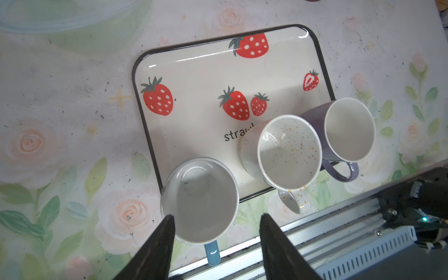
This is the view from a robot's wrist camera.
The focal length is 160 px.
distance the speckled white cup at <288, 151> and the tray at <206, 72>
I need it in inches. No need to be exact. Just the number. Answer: 8
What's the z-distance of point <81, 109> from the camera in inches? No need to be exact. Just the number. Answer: 10
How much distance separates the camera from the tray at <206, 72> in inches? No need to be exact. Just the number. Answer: 11
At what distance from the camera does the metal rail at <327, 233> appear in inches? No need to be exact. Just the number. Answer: 12
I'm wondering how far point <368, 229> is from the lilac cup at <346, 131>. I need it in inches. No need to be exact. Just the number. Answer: 8
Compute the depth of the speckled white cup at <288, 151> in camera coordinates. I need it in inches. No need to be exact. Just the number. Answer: 10
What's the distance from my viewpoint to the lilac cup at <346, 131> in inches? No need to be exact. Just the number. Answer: 10
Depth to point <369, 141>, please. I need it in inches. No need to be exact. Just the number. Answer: 9
